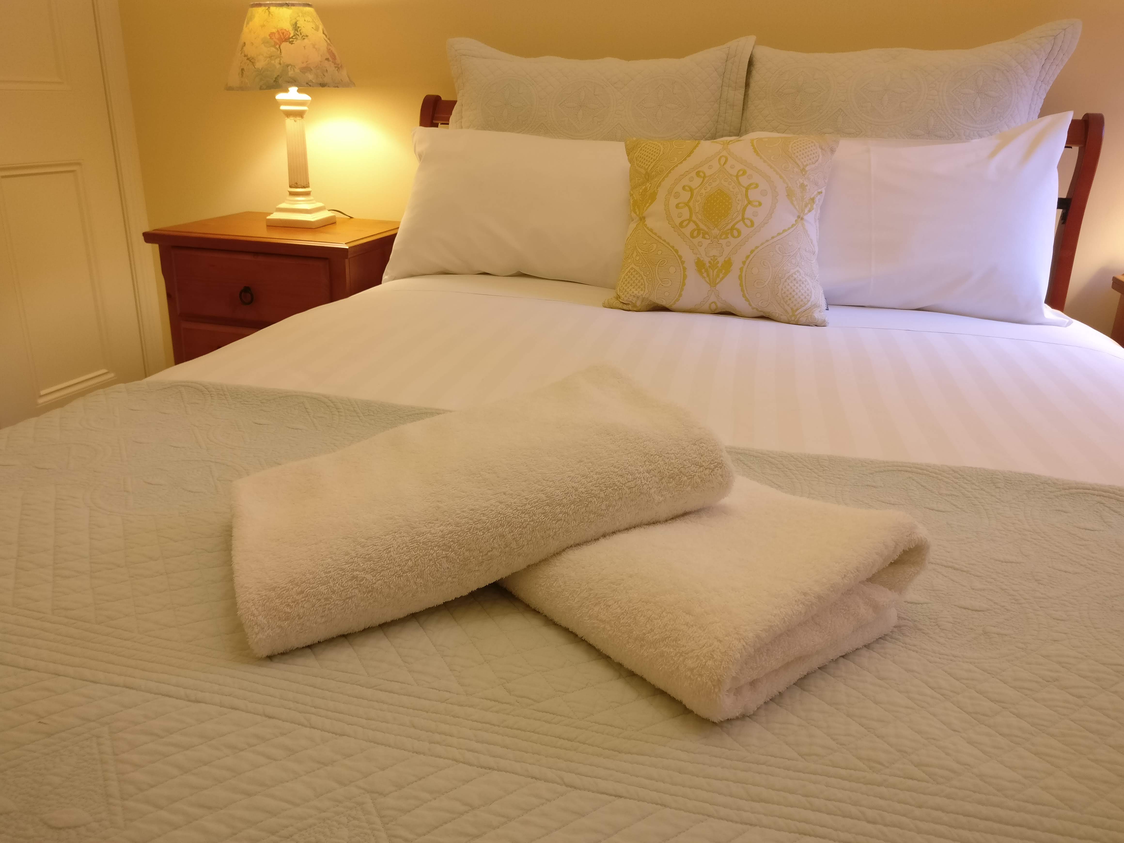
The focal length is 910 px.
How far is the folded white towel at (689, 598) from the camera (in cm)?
83.0
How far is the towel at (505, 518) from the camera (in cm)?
83.5
